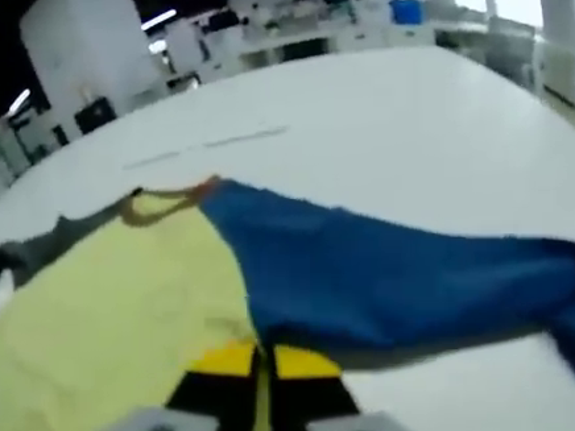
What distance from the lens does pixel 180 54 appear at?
1993 millimetres

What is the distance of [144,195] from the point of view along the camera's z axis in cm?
30.3

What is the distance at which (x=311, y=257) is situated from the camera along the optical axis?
17.5 centimetres

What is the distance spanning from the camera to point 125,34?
2205 millimetres

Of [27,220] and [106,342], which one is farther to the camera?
[27,220]

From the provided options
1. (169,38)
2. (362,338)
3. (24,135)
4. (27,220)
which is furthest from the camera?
(24,135)

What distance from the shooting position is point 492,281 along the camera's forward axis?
0.379 ft

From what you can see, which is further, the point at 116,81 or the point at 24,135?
the point at 24,135

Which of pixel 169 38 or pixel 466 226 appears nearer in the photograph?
pixel 466 226

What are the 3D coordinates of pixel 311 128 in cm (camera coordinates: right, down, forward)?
(3.3, -11.2, 34.5)

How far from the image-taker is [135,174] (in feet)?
1.287

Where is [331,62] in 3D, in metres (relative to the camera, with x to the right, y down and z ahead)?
(0.134, -0.430, 0.694)

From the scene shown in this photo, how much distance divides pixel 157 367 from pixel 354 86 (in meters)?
0.506

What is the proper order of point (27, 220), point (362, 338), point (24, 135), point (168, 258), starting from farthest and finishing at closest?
point (24, 135) → point (27, 220) → point (168, 258) → point (362, 338)

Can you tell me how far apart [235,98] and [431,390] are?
63.6 cm

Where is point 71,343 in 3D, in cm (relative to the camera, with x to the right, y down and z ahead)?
(-16.7, 10.2, 15.3)

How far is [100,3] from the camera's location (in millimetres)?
1769

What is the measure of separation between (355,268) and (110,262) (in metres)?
0.215

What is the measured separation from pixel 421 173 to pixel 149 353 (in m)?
0.249

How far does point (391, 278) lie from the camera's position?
146 mm

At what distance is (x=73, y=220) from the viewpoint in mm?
313

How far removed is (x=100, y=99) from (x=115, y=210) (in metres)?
2.597

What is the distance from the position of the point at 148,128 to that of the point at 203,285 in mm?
616
